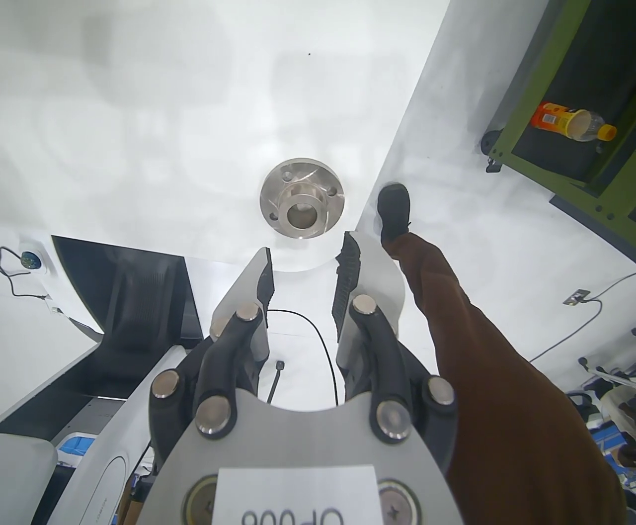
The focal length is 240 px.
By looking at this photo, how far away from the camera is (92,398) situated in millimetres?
547

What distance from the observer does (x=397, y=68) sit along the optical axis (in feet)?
0.385

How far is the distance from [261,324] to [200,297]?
0.593 m

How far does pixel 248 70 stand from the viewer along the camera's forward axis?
11.7cm

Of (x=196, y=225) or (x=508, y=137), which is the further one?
(x=508, y=137)

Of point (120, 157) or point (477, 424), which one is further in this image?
point (477, 424)

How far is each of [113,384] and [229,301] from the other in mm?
718

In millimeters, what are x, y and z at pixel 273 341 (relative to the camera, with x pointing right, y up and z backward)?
(-210, -500, -1315)

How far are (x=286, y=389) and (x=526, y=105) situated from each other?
1.841 m

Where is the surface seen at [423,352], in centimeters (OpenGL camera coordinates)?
(69.3, -62.0, -141.3)

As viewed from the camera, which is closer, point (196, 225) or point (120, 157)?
point (120, 157)

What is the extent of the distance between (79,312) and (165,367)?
325 millimetres

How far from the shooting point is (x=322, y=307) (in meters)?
1.159

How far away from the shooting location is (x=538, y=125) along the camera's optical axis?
553mm

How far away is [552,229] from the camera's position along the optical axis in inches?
37.25

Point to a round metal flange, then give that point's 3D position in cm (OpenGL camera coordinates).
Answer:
(300, 198), at (-0.6, 3.2, -14.3)

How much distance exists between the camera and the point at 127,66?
0.114 meters

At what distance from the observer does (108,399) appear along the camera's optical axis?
551mm

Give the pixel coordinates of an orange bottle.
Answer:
(571, 122)
